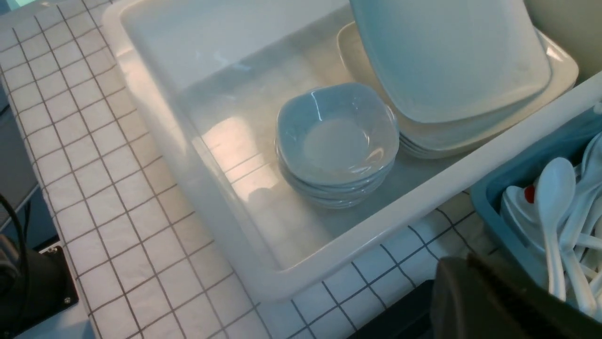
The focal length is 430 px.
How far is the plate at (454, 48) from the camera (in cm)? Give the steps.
Actual span ≈ 22.4 cm
Opposite edges: (370, 61), (547, 61)
Apparent span = 547 - 370 = 177 px
Distance = focal length × actual span / apparent span = 430 × 22.4 / 177 = 54.4 cm
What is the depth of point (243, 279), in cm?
34.5
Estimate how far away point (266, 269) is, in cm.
34.2
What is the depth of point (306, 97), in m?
0.483
